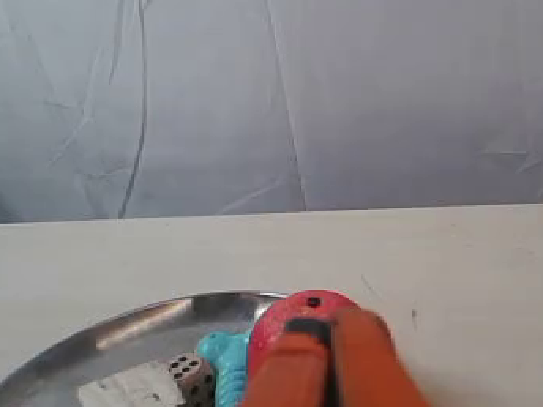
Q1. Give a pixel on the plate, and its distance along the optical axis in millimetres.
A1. (114,335), 575 mm

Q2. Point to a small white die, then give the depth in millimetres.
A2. (188,374), 478 mm

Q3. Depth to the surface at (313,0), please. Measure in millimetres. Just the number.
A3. 777

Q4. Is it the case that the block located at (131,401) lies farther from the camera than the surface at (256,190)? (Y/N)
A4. N

